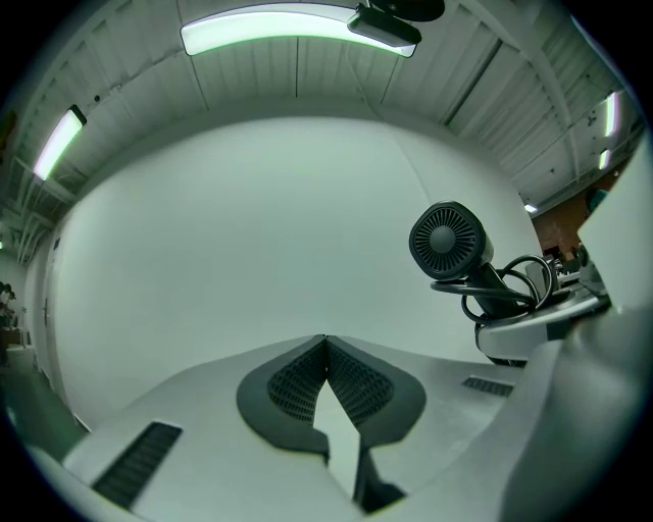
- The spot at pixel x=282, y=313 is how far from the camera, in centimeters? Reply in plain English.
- The distance from the camera to the spot at pixel x=282, y=313 is 44.2 cm.
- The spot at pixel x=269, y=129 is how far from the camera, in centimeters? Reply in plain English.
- The distance from the camera to the spot at pixel x=269, y=129 is 68.3 cm.
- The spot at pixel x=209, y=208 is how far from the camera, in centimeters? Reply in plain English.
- The distance from the camera to the spot at pixel x=209, y=208 is 51.2 cm.
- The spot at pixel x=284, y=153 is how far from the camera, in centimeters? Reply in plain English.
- The distance from the camera to the spot at pixel x=284, y=153 is 63.1 cm.
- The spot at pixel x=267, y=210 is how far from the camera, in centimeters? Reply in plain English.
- The distance from the camera to the spot at pixel x=267, y=210 is 53.5 cm.
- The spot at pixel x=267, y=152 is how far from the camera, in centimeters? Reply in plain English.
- The distance from the camera to the spot at pixel x=267, y=152 is 62.5 cm.
